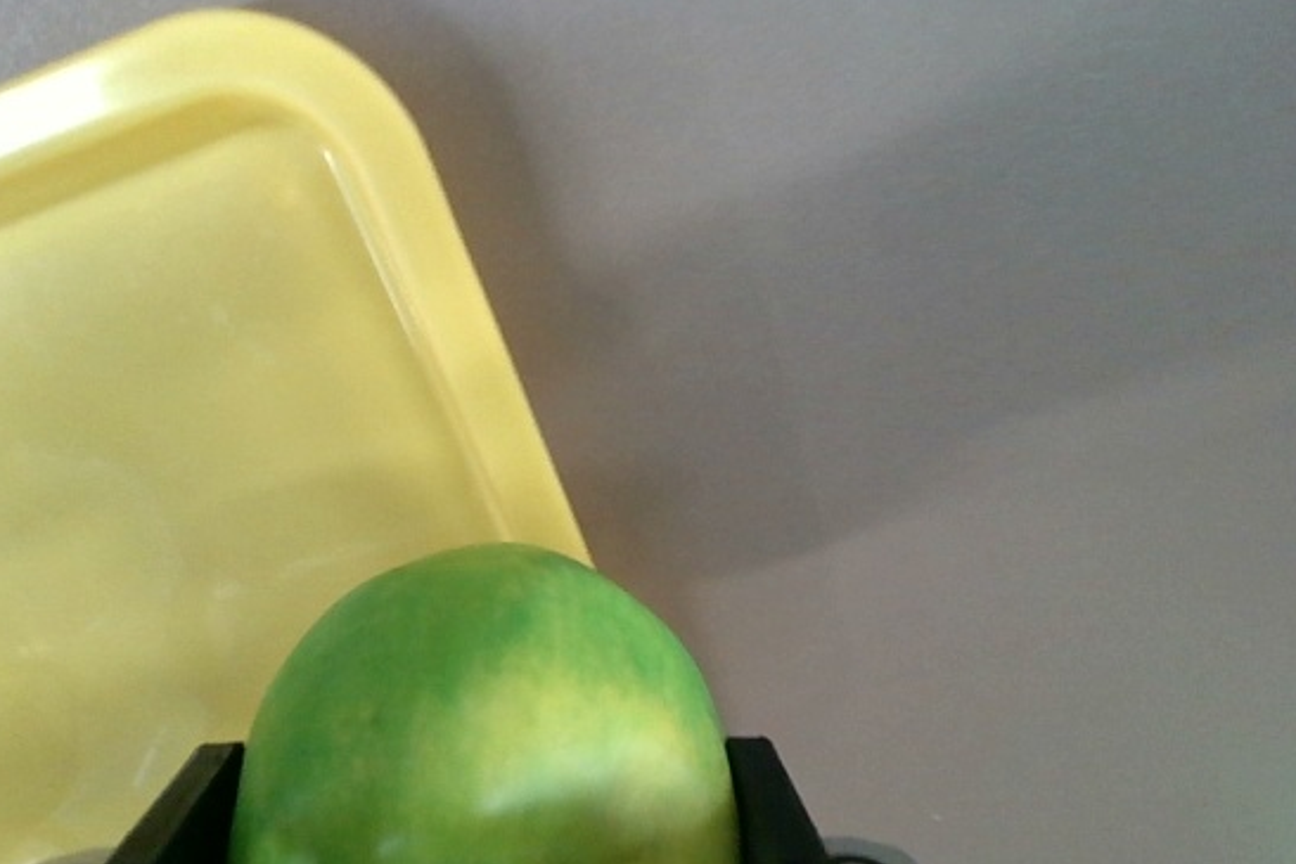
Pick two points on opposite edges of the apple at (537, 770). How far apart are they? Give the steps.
Actual size ≈ 7.1 cm
Endpoints: (242, 770), (728, 770)
Size in pixels = 728 - 242 = 486 px
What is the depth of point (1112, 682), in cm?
28.0
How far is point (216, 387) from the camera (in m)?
0.226
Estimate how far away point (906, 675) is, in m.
0.277
